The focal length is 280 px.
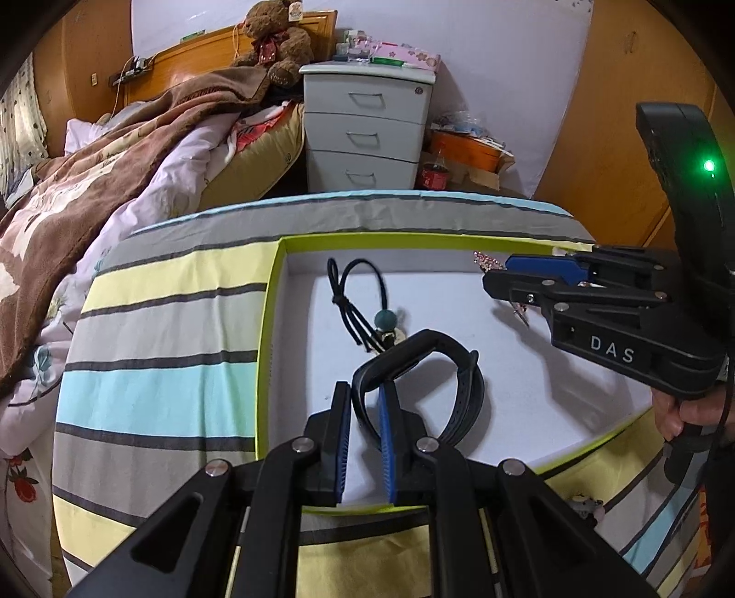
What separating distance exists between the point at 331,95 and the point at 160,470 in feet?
3.073

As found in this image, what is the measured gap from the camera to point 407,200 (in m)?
0.259

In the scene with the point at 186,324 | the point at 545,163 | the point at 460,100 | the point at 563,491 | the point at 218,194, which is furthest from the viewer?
the point at 545,163

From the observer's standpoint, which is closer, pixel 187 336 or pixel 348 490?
pixel 348 490

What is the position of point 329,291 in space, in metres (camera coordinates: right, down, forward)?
(-0.022, -0.016, 0.186)

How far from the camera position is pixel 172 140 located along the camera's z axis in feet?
1.405

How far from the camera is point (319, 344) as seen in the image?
163mm

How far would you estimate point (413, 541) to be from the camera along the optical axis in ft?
0.346

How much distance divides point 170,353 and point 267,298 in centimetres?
8.4

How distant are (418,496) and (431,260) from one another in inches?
6.33

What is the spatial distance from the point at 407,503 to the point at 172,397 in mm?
145

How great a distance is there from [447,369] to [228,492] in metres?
0.133

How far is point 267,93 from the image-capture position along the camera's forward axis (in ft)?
2.265

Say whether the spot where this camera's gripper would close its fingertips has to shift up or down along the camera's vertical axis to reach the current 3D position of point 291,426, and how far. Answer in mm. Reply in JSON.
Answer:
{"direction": "down", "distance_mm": 21}

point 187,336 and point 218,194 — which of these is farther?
point 218,194

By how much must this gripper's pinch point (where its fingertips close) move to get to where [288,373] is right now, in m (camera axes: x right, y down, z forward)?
(-0.041, -0.004, 0.018)

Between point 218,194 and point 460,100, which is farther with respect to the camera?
point 460,100

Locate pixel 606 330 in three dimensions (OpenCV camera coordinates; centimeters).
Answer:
(8.6, 0.5, 7.3)

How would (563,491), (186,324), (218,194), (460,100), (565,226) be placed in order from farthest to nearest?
1. (460,100)
2. (218,194)
3. (565,226)
4. (186,324)
5. (563,491)

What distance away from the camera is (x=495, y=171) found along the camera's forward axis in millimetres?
970

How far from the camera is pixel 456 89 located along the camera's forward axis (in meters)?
0.874

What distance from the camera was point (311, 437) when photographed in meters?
0.086

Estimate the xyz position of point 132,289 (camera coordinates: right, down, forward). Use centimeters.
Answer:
(-19.4, -2.3, 17.8)

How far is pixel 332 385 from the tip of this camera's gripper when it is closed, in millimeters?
25

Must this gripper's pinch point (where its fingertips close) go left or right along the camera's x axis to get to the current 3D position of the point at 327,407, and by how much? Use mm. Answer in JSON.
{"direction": "left", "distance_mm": 19}

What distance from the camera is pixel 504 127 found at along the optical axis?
95.3 centimetres

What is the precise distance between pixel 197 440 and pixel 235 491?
8.3cm
